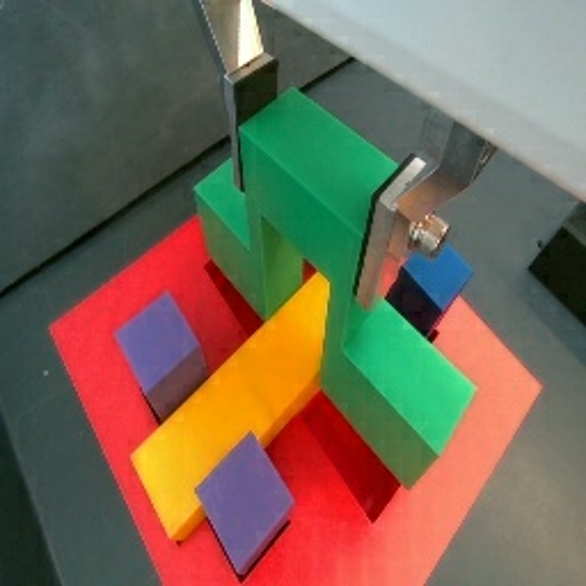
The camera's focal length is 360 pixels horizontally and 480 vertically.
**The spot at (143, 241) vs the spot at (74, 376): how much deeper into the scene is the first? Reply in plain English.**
107 mm farther.

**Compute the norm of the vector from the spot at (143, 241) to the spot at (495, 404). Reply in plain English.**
It comes to 295 mm.

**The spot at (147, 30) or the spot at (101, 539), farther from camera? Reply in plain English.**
It's the spot at (147, 30).

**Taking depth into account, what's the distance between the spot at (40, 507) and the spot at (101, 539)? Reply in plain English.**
That's roughly 47 mm.

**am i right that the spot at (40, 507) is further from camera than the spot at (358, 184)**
yes

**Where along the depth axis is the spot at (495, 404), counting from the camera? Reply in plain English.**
The spot at (495, 404) sits about 226 mm away.

